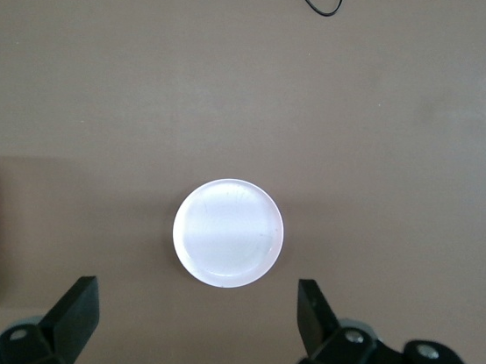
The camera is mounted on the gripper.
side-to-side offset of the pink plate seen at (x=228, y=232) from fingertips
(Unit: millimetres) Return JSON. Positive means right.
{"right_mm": 22}
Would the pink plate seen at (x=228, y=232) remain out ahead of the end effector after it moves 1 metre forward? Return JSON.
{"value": false}
